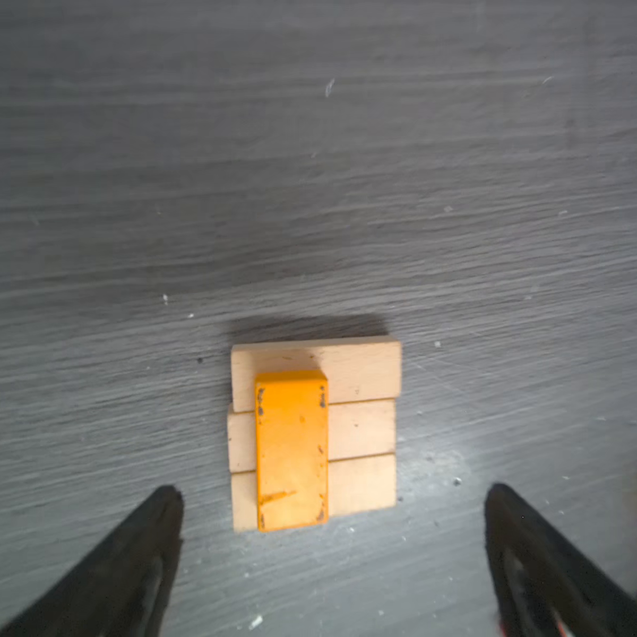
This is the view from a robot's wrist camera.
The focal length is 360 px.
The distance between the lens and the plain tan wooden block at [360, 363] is 16 centimetres.
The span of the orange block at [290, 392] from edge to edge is 3 centimetres.
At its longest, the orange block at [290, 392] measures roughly 6 centimetres.
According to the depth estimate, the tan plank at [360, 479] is 16 centimetres from the camera.
